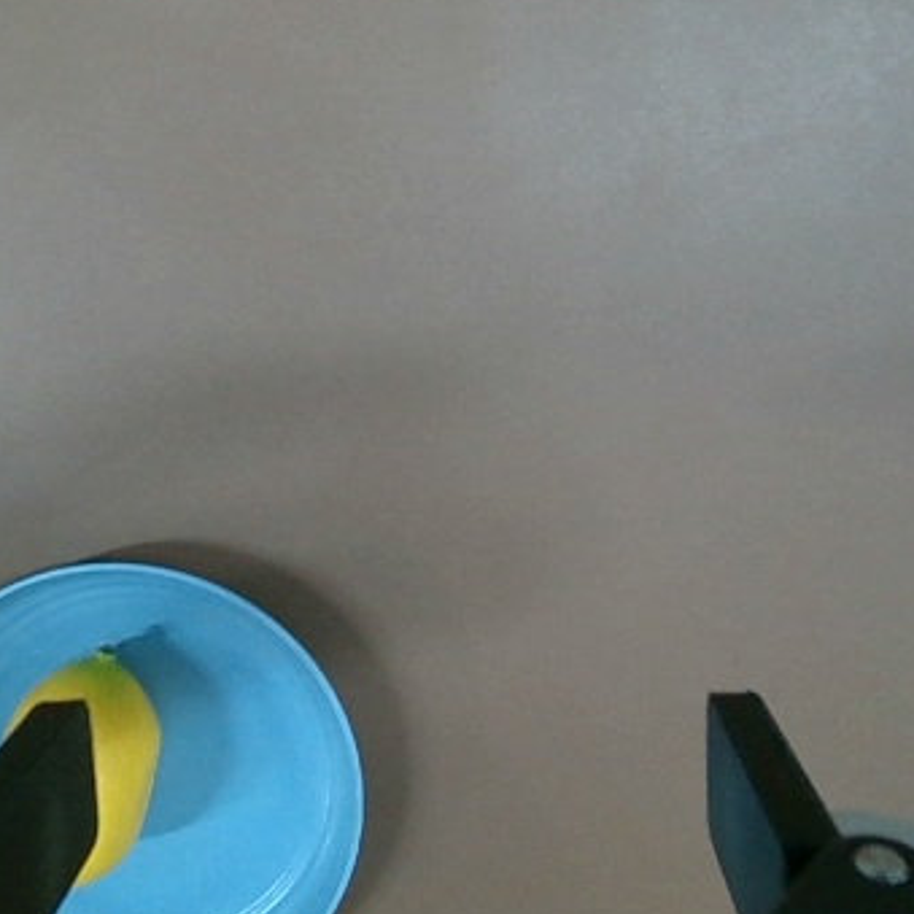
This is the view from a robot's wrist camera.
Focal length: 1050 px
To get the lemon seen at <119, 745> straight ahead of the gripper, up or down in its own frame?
down

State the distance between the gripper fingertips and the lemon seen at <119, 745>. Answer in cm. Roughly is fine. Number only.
28

